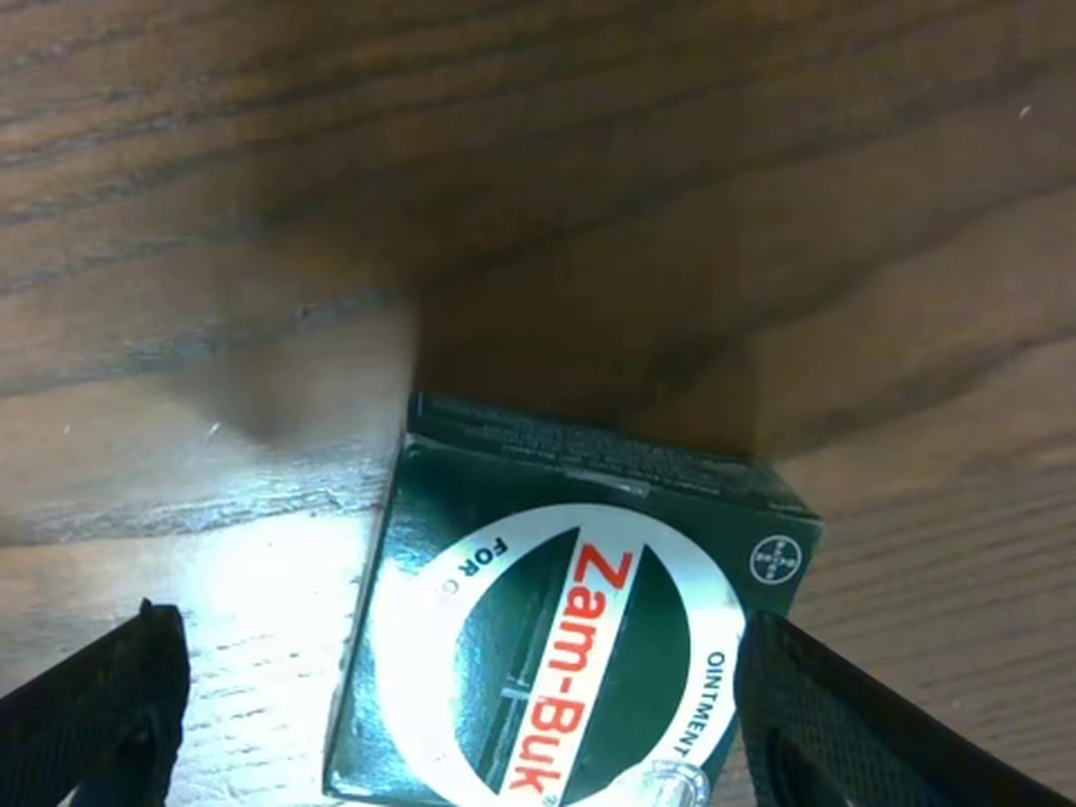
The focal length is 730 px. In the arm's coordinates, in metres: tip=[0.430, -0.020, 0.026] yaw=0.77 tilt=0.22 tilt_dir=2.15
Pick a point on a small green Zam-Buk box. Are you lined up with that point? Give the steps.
Small green Zam-Buk box: pixel (566, 651)
Spot straight below the gripper: (455, 621)
Offset right in the image ≈ 0.016 m
Offset up in the image ≈ -0.005 m
Image right, in the arm's axes = (cos(yaw), sin(yaw)) = (cos(0.77), sin(0.77)) = (0.718, 0.696)
Image up, in the arm's axes = (-sin(yaw), cos(yaw)) = (-0.696, 0.718)
Move = offset right * image right + offset up * image up = 0.016 * (0.718, 0.696) + (-0.005) * (-0.696, 0.718) = (0.015, 0.008) m
Target = tip + move = (0.430, -0.020) + (0.015, 0.008) = (0.445, -0.012) m
Length of the move = sqrt(0.015^2 + 0.008^2) = 0.017 m
Lined up (within 0.02 m)? 0.017 < 0.02, so yes
